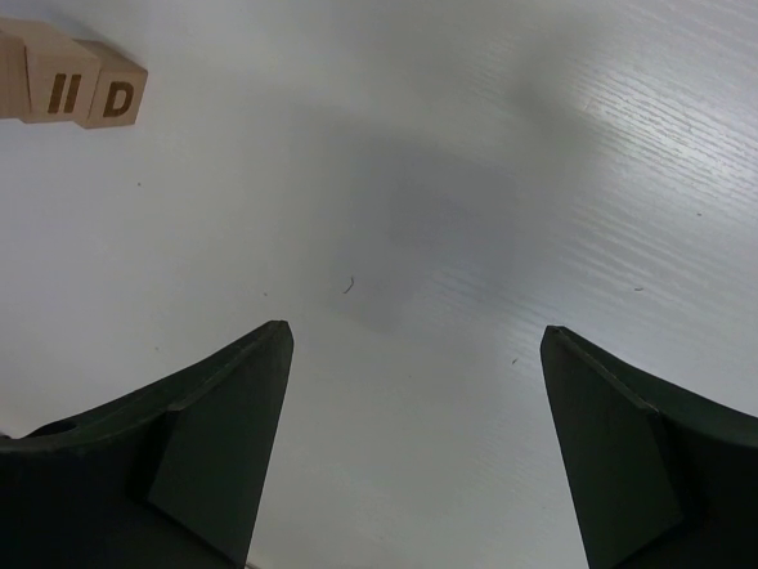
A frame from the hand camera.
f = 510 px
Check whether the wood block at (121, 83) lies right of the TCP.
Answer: No.
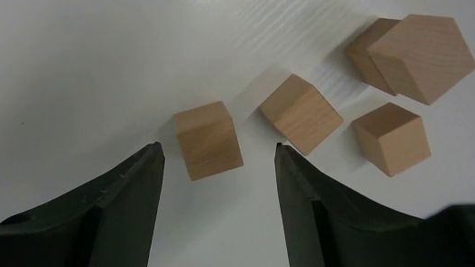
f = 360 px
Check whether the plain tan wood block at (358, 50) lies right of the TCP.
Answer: Yes.
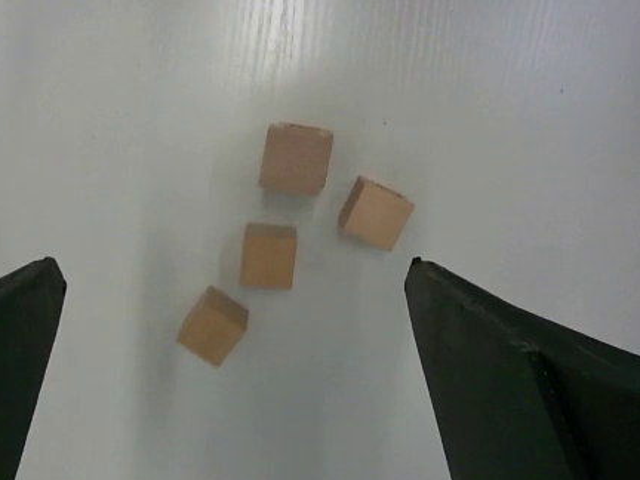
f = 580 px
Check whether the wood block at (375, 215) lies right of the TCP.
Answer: Yes.
